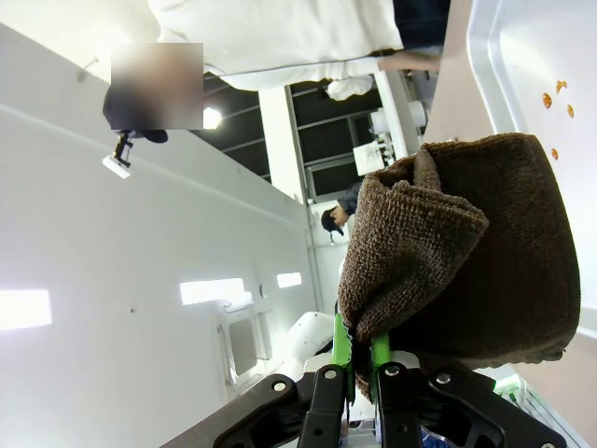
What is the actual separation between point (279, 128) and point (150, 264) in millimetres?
4095

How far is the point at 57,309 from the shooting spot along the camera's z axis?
1469mm

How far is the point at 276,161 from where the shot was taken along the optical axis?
19.105 ft

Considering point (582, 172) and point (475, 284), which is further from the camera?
point (582, 172)

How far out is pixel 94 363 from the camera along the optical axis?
63.06 inches

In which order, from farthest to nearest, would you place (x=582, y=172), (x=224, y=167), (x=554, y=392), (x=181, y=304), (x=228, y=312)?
(x=224, y=167) → (x=228, y=312) → (x=181, y=304) → (x=554, y=392) → (x=582, y=172)

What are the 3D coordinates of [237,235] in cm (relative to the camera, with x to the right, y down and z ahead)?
(-60.0, 1.4, 361.4)

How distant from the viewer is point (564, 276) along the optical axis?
10.7 centimetres

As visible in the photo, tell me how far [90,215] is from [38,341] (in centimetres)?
84.6

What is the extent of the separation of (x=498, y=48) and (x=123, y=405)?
2.248 meters

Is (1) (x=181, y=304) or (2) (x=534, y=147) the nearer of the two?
(2) (x=534, y=147)

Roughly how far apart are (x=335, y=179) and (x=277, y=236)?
6.434ft

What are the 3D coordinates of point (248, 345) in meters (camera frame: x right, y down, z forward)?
(-0.446, 1.110, 3.252)

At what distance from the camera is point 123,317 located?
1917 millimetres

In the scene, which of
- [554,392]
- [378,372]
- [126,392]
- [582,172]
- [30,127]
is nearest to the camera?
[378,372]

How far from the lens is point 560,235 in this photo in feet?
0.359

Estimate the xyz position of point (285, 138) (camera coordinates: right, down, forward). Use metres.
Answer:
(-0.130, -1.660, 5.749)

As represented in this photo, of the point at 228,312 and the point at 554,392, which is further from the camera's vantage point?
the point at 228,312

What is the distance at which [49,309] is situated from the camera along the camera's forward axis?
1.424m

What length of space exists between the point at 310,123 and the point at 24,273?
209.06 inches

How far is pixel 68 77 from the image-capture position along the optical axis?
177.0 cm

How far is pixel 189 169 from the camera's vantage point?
3040 mm

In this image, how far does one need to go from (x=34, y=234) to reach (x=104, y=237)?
527 millimetres
